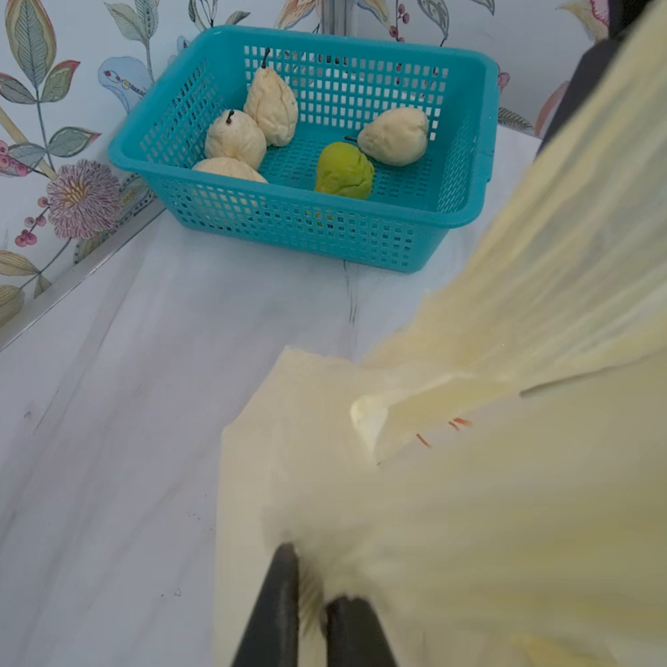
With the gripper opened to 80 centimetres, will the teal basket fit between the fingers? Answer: Yep
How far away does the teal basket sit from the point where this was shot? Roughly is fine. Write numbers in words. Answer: Forty-three centimetres
